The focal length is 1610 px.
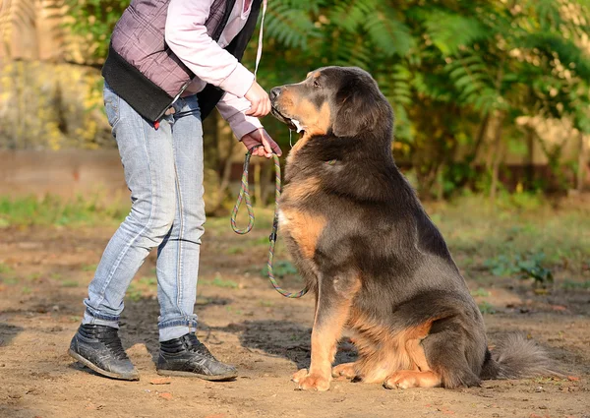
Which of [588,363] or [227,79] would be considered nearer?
[227,79]

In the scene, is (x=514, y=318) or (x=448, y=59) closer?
(x=514, y=318)

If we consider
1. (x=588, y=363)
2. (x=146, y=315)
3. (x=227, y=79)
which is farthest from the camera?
(x=146, y=315)

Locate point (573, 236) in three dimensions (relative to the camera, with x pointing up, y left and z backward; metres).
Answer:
(-0.31, -3.17, -18.25)

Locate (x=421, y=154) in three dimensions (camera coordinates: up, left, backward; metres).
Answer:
(0.82, -1.92, -24.41)

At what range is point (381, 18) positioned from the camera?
1973 centimetres

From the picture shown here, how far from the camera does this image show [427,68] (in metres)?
22.0

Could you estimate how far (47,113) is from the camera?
2198 centimetres

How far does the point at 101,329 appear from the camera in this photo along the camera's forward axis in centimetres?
821

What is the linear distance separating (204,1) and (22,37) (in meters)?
14.2

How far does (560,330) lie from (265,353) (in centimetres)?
237

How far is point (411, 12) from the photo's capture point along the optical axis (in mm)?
20766

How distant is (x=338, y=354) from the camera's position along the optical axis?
1034cm

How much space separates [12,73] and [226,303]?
953 centimetres

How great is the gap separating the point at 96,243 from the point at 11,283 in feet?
13.4

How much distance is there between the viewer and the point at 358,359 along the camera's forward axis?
8.86 metres

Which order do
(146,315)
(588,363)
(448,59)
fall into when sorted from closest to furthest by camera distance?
(588,363) < (146,315) < (448,59)

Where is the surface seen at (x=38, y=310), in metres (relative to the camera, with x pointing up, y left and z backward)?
(-0.75, 1.91, -11.96)

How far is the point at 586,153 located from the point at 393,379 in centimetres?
1670

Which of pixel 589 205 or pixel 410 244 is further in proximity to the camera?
pixel 589 205

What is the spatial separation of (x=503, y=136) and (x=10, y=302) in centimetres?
1291

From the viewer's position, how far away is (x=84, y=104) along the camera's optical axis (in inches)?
870

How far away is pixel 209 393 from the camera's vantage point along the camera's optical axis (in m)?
7.91
